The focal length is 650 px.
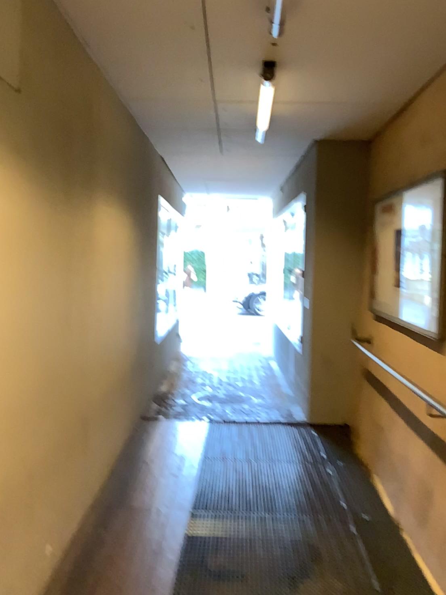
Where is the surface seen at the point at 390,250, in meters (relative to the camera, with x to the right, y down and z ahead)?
(1.19, -0.33, 4.59)

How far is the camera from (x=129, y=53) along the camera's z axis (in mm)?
3364

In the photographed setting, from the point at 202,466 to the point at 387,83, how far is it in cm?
283

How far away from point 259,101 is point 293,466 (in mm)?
2577

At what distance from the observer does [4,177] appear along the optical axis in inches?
89.6

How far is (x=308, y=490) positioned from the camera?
4.27 m

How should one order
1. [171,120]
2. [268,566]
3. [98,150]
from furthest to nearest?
[171,120] > [98,150] > [268,566]

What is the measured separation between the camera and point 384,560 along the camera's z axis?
131 inches

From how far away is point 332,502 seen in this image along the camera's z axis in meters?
4.09

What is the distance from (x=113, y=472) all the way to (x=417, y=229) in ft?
8.43

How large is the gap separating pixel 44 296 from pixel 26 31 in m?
1.06

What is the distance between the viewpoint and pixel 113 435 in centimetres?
462

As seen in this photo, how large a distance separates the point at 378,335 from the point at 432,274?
4.61ft

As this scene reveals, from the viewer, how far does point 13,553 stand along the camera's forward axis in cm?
245

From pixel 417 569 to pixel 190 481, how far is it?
1.62 meters

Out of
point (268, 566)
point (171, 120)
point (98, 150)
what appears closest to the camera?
point (268, 566)

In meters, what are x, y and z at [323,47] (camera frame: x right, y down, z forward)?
(0.49, -1.23, 3.14)

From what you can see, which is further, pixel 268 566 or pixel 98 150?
pixel 98 150

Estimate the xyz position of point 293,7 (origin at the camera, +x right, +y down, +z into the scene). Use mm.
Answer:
(292, -1206, 2657)

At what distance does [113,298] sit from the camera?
4.53 meters

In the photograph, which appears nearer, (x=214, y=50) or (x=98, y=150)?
(x=214, y=50)

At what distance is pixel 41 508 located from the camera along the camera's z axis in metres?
2.77
